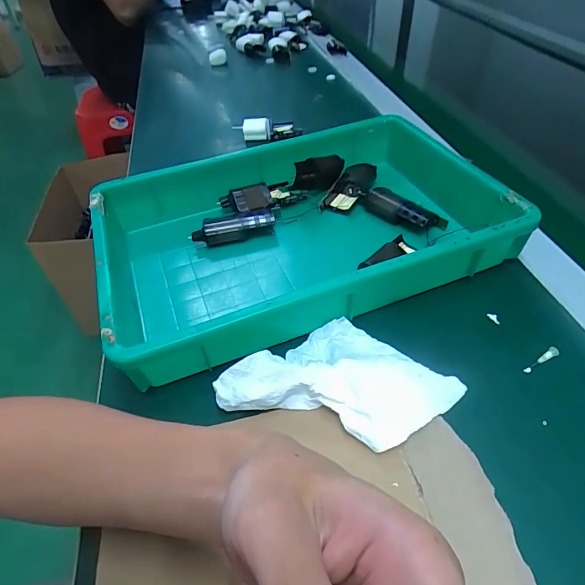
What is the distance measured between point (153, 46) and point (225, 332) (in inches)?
44.70

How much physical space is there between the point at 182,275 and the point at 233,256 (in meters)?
0.057

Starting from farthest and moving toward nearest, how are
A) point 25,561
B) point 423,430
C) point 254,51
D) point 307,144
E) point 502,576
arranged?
1. point 254,51
2. point 307,144
3. point 25,561
4. point 423,430
5. point 502,576

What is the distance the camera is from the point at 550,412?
29.0cm

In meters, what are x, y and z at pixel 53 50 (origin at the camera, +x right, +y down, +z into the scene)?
(-1.032, -1.049, 1.753)

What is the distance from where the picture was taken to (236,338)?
0.307 meters

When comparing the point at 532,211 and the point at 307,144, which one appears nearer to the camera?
the point at 532,211

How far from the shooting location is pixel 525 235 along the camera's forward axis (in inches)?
14.22

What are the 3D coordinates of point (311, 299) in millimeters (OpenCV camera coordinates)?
(14, 6, 305)

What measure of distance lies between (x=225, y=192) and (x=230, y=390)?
26.3 centimetres

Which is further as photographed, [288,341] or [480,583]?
[288,341]

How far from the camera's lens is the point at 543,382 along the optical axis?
30.6cm

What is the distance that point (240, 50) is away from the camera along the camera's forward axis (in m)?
0.978

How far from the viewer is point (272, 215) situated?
0.438 metres

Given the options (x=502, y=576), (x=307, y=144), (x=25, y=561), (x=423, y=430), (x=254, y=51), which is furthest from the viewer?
(x=254, y=51)

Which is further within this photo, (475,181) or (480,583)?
(475,181)

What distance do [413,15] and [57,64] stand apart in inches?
62.38

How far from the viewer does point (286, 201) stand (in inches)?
18.98

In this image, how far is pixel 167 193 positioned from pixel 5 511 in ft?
1.064

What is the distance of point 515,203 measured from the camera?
0.367 m

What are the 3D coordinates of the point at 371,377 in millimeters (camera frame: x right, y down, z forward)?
(57, 61, 291)

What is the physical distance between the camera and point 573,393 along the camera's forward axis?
299mm

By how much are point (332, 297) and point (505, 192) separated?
0.198m
